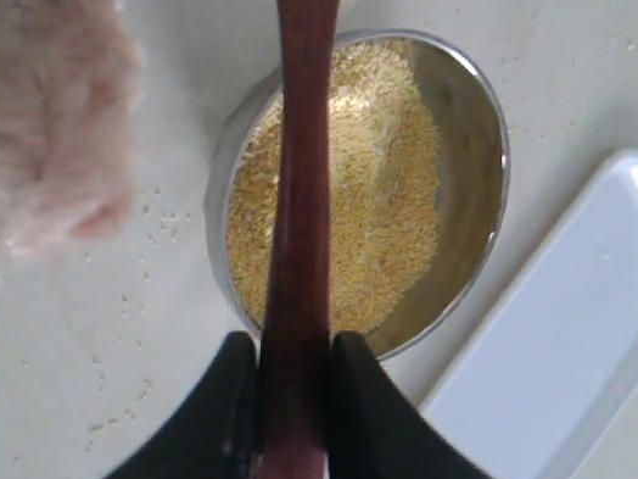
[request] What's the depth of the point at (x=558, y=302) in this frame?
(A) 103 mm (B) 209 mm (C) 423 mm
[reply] (C) 423 mm
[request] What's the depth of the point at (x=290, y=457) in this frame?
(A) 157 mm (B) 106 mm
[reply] (B) 106 mm
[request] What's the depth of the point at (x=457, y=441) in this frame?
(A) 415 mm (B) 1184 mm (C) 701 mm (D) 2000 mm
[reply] (A) 415 mm
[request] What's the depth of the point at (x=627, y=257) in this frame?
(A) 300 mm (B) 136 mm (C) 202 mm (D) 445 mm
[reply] (D) 445 mm
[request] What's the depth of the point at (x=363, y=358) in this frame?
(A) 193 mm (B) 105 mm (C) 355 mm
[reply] (B) 105 mm
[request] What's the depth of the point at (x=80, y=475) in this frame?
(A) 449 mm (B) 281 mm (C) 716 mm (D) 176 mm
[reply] (B) 281 mm
